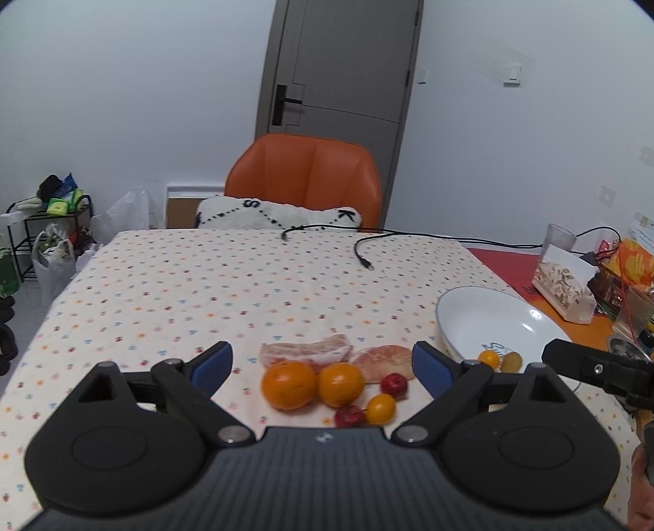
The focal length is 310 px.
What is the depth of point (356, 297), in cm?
39.0
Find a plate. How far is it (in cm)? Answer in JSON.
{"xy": [475, 320], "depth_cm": 35.8}
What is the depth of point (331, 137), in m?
1.63
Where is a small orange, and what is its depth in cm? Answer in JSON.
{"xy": [380, 410], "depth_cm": 21.7}
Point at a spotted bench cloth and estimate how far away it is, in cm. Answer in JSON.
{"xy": [155, 295], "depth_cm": 32.6}
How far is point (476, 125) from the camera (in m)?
1.11
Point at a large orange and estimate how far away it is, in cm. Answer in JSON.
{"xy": [287, 382], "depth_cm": 21.3}
